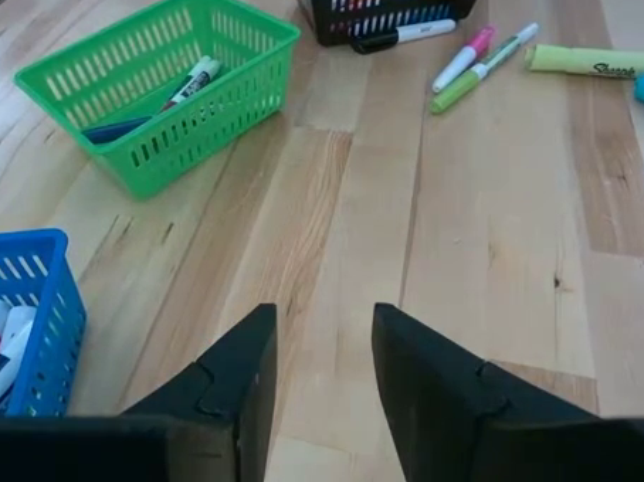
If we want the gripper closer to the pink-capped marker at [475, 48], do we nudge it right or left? Right
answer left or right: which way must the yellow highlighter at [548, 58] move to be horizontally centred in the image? Left
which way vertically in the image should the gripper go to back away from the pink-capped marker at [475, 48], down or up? Down
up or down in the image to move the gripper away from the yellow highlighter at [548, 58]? Down
